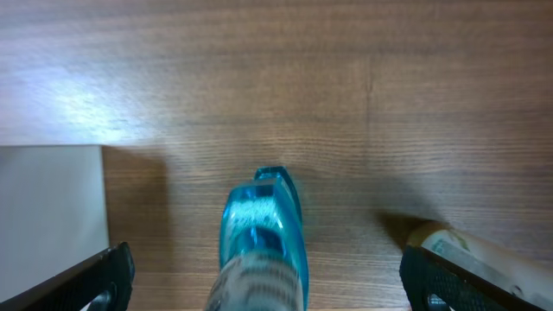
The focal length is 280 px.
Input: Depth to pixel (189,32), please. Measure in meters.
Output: The distance from the camera to pixel (189,32) is 0.25 m.
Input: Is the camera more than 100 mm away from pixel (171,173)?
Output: Yes
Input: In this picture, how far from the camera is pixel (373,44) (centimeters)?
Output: From the lens, pixel (373,44) is about 24 cm away.
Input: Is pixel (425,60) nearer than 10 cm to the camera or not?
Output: No
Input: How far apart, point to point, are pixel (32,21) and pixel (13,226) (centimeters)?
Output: Pixel (32,21) and pixel (13,226) are 20 cm apart.
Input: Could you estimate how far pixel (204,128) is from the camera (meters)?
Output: In this image, the depth of pixel (204,128) is roughly 0.25 m.
